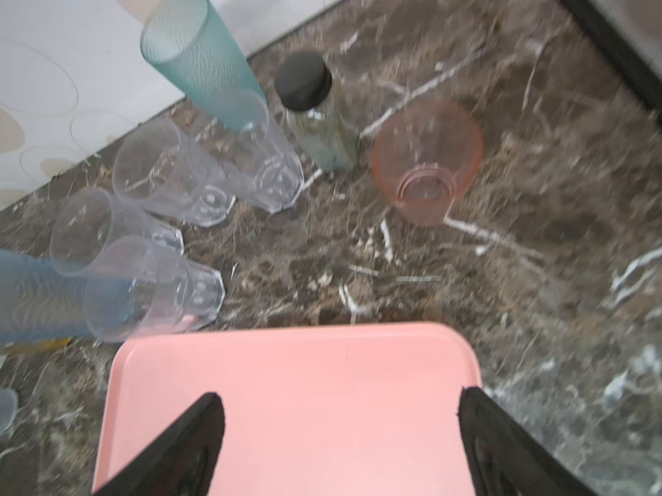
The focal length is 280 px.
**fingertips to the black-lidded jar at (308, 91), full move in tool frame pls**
left by 0.022 metres; up by 0.090 metres; forward by 0.166 metres

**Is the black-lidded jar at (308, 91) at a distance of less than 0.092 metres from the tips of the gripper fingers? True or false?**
false

